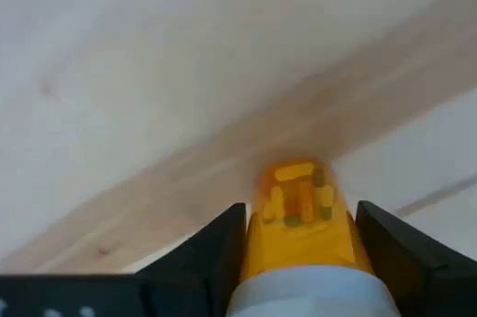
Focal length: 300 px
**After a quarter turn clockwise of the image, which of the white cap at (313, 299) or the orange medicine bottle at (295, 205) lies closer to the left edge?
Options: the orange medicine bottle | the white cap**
the white cap

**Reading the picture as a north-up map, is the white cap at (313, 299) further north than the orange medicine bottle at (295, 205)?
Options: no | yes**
no

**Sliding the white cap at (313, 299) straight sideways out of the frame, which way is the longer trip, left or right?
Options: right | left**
left

